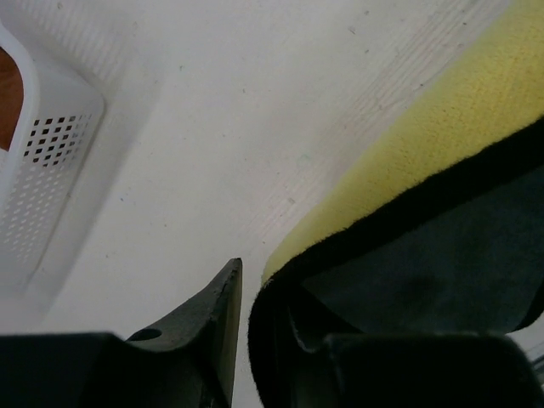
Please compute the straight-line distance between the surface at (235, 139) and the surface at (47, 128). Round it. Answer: 16 cm
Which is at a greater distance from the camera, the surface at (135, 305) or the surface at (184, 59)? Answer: the surface at (135, 305)
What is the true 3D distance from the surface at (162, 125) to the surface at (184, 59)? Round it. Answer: 7 cm
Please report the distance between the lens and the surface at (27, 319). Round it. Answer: 48 cm
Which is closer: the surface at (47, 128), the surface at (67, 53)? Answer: the surface at (47, 128)
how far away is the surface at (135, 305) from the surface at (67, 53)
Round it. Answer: 29 cm
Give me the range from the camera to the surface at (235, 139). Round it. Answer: 31 cm
